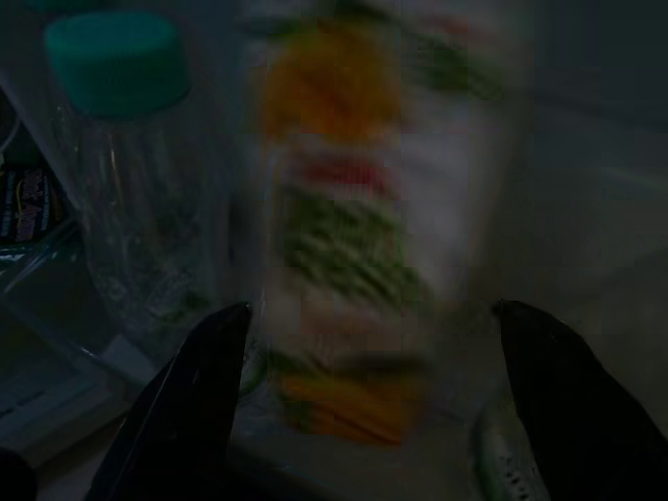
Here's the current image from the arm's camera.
In camera coordinates, the spot at pixel (118, 466) has a depth of 2.5 inches.
The spot at pixel (112, 447) lies at roughly 2.8 inches from the camera.
Comparing how far the spot at pixel (188, 391) and the spot at pixel (504, 327) are from the camera, the farther is the spot at pixel (504, 327).
The spot at pixel (554, 319) has a depth from the camera of 3.4 inches.
The spot at pixel (235, 357) is at a depth of 3.8 inches.
As far as I can tell, the spot at pixel (147, 390) is 3.0 inches from the camera.
